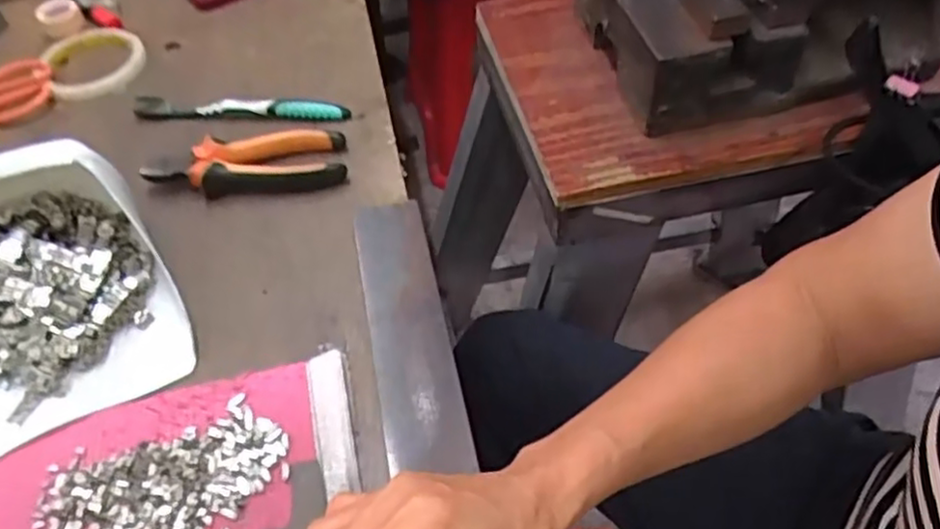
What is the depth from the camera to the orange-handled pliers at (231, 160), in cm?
53.6
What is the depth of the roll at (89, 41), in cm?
65.4
